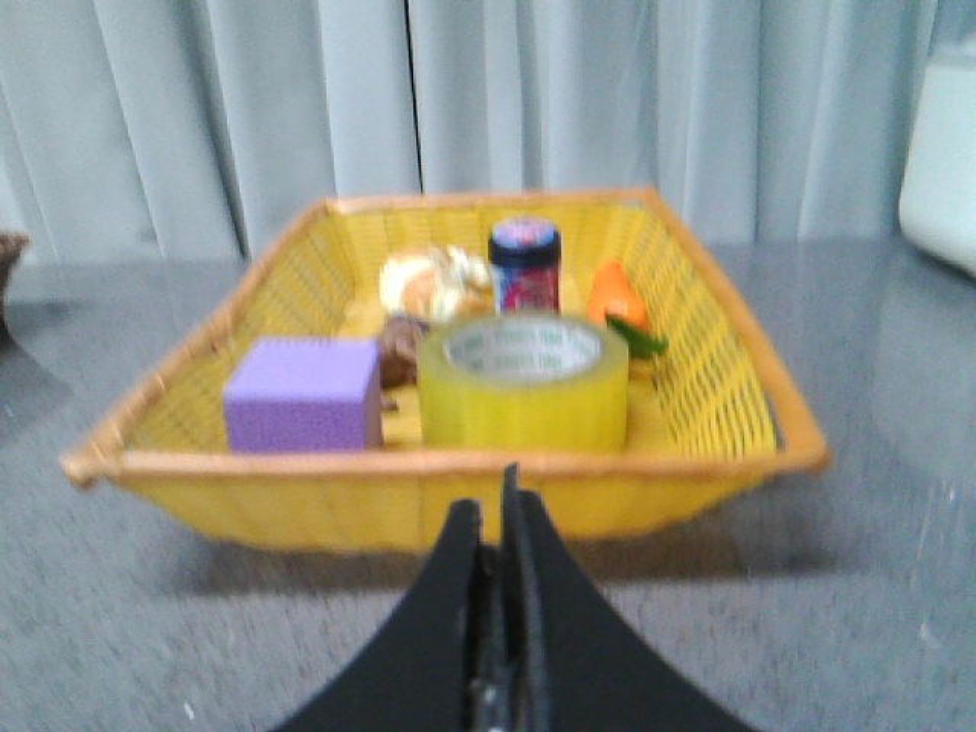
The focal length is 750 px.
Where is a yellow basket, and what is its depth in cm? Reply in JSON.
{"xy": [723, 420], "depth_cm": 34.8}
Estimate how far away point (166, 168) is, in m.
0.755
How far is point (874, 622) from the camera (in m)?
0.280
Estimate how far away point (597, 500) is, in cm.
30.2
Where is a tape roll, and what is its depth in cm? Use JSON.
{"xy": [510, 382], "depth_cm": 35.2}
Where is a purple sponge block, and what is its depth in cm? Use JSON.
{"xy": [302, 395], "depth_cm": 32.4}
